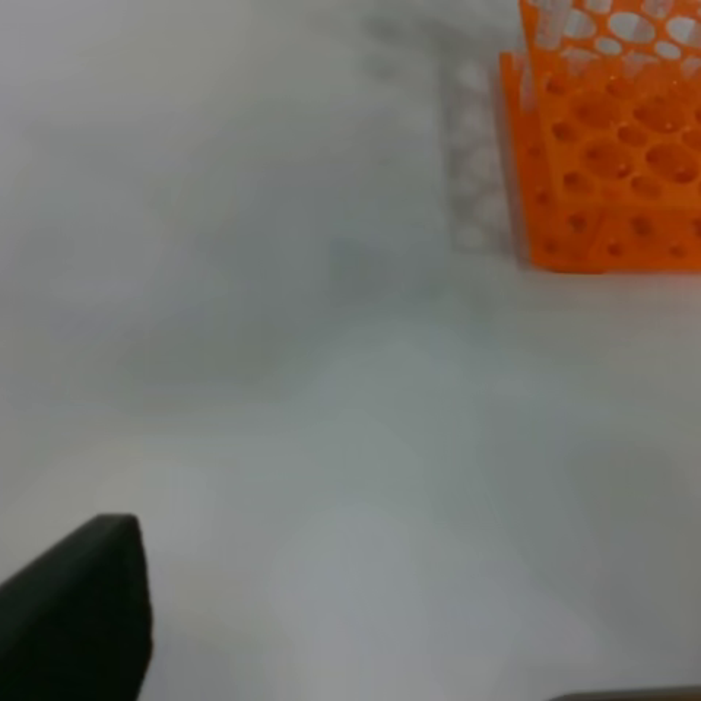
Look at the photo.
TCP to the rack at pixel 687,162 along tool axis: 37.9 cm.
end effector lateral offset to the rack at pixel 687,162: 13.6 cm to the right.
